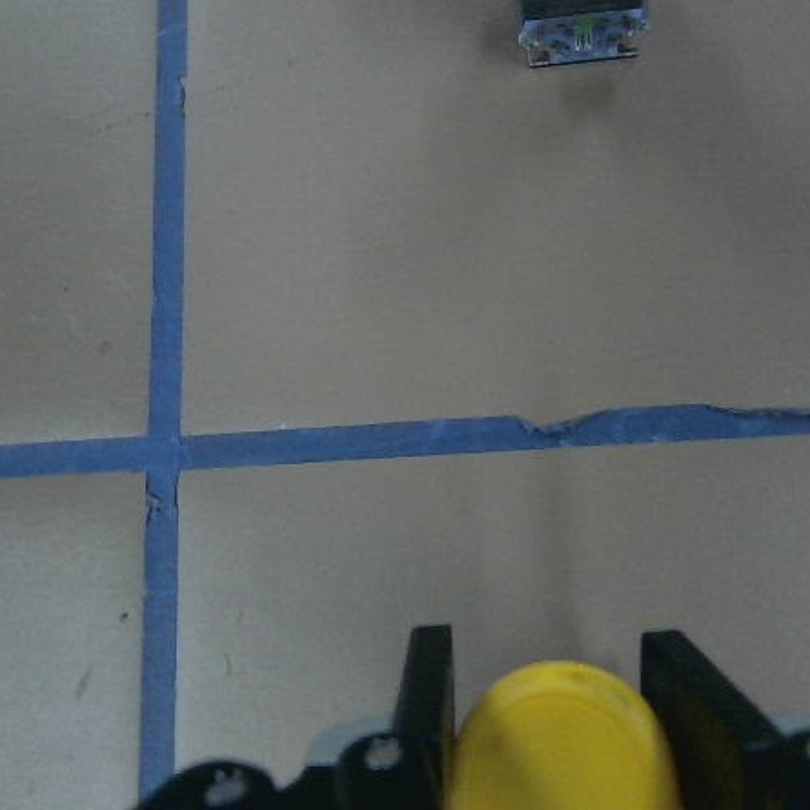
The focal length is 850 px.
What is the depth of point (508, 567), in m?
0.23
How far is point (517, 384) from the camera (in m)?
0.23
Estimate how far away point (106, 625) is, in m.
0.24
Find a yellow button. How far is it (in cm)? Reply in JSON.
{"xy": [561, 738], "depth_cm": 13.8}
